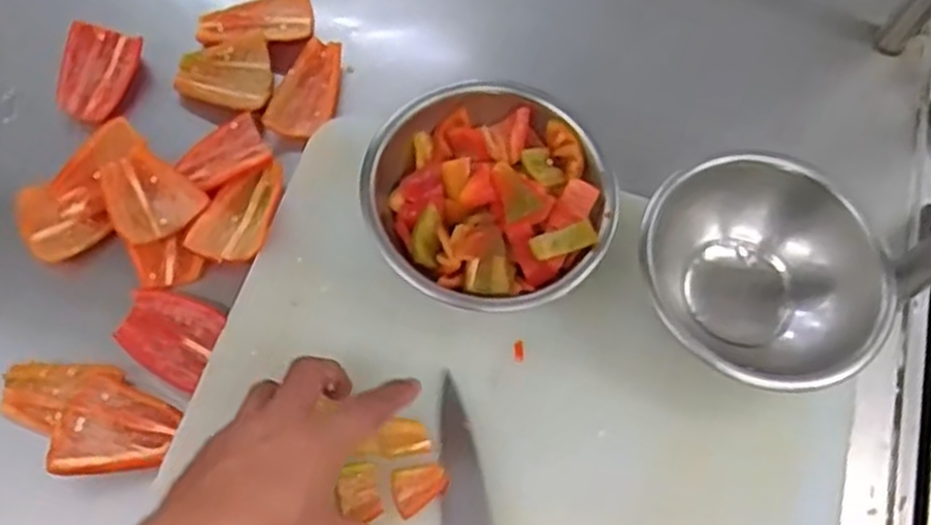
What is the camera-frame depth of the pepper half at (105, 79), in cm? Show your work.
Opposite edges: (109, 29), (84, 124)
Physical span across the view ≈ 7.2 cm
Span in pixels = √((109 − 84)² + (124 − 29)²) = 98 px
Focal length ≈ 800 px
Distance from the camera = focal length × physical span ÷ span in pixels = 800 × 7.2 ÷ 98 = 58.8 cm
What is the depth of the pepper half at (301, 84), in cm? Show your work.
Opposite edges: (333, 42), (287, 137)
Physical span across the view ≈ 7.9 cm
Span in pixels = √((333 − 287)² + (137 − 42)²) = 106 px
Distance from the camera = focal length × physical span ÷ span in pixels = 800 × 7.9 ÷ 106 = 59.6 cm
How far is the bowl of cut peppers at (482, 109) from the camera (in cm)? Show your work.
Opposite edges: (359, 192), (619, 192)
Physical span across the view ≈ 16.7 cm
Span in pixels = 619 − 359 = 260 px
Distance from the camera = focal length × physical span ÷ span in pixels = 800 × 16.7 ÷ 260 = 51.4 cm
